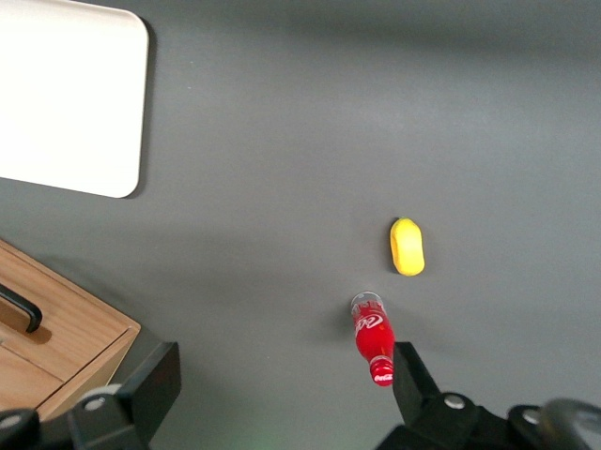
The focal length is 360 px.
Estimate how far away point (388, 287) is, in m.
0.579
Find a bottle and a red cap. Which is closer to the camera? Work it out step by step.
Bottle: pixel (374, 335), depth ~ 46.2 cm
Red cap: pixel (380, 366), depth ~ 40.8 cm
Comparison: 40.8 < 46.2
Answer: red cap
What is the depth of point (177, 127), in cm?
53.7
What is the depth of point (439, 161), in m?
0.534
